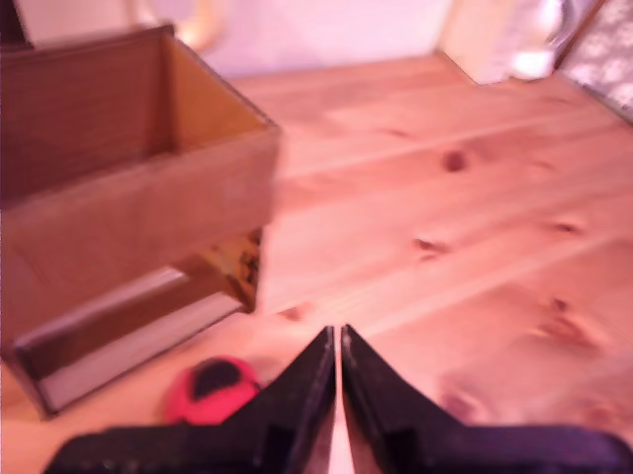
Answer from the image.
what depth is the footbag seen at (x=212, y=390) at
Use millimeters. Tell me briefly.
Looking through the camera, the footbag seen at (x=212, y=390) is about 269mm away.
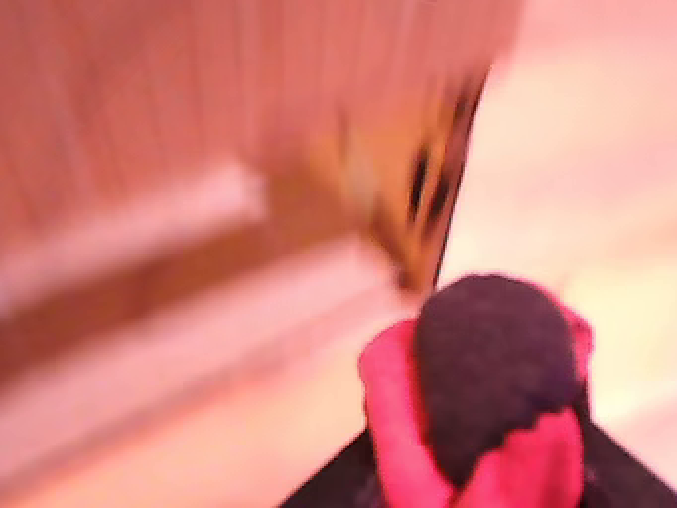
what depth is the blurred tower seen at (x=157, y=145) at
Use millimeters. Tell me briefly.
Looking through the camera, the blurred tower seen at (x=157, y=145) is about 155mm away.
